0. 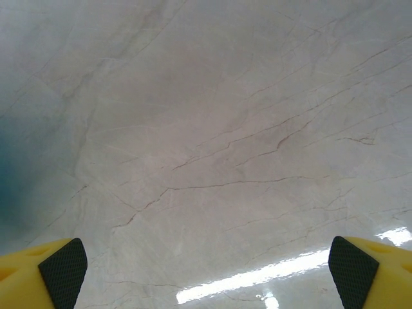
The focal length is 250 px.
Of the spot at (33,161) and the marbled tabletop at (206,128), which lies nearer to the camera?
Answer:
the marbled tabletop at (206,128)
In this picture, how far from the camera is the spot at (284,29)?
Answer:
16.9cm
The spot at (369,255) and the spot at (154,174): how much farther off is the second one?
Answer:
13.4cm
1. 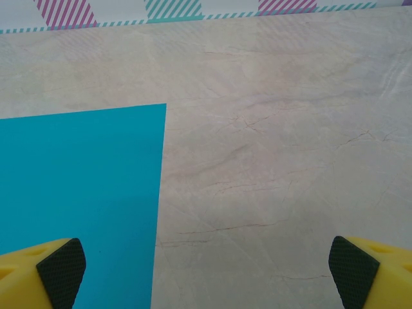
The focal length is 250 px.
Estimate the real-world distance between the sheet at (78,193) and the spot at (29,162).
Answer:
6.6cm
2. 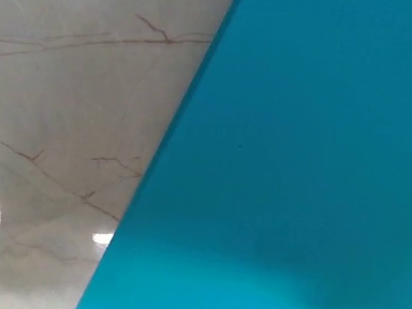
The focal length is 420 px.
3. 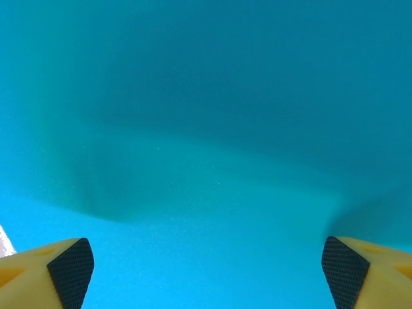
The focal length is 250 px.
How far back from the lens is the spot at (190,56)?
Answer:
7.0cm
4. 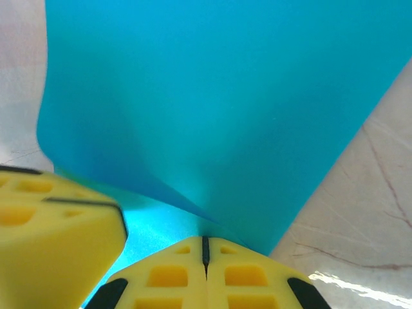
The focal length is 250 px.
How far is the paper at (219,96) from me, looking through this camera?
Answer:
6.7cm
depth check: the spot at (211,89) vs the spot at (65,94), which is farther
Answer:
the spot at (65,94)
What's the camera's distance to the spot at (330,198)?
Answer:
6.6cm
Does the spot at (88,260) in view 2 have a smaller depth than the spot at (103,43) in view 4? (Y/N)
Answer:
N
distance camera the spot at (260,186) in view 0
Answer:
18.2cm
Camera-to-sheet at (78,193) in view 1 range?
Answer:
19.5cm
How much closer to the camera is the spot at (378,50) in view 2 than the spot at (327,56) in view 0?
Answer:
7.2cm
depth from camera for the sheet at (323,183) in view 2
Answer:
9.8cm
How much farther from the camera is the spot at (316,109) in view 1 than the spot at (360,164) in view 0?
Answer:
6.8cm
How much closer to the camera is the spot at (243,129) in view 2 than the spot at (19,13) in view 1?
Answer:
30.8cm
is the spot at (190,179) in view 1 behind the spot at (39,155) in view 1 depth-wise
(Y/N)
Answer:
N
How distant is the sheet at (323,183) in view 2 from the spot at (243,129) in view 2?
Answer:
2.2cm
